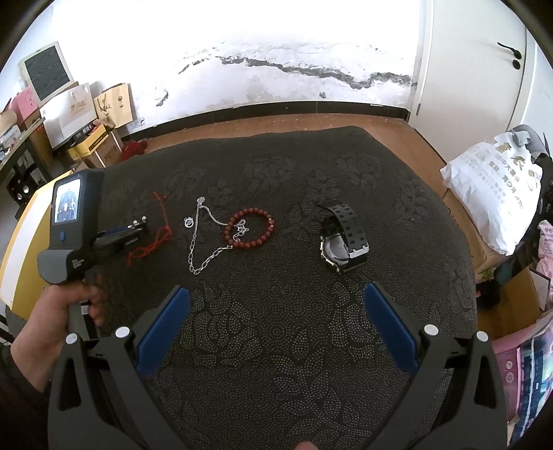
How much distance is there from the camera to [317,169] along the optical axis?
34.9 cm

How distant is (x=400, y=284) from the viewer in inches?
8.56

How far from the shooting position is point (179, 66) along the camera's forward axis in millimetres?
1057

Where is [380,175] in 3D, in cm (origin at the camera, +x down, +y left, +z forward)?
(-9.1, -18.0, 33.4)

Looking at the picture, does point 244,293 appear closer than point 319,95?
Yes

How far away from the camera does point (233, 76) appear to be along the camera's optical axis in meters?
1.20

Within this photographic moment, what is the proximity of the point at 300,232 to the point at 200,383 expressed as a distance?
0.720 ft

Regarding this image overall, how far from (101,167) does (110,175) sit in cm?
110.3

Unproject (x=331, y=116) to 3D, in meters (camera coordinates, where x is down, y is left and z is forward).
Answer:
(-0.839, -0.411, 1.420)

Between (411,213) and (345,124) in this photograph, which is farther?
(345,124)

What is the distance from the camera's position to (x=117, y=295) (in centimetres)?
22.6

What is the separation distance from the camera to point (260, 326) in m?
0.20

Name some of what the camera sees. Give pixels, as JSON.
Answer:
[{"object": "white sack", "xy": [490, 193]}, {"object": "black watch", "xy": [341, 238]}]

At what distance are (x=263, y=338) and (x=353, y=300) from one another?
106 mm

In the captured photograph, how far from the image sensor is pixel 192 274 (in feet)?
0.81

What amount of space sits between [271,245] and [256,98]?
4.792 ft

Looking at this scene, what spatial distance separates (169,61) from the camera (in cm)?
100.8

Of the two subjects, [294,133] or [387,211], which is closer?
[387,211]
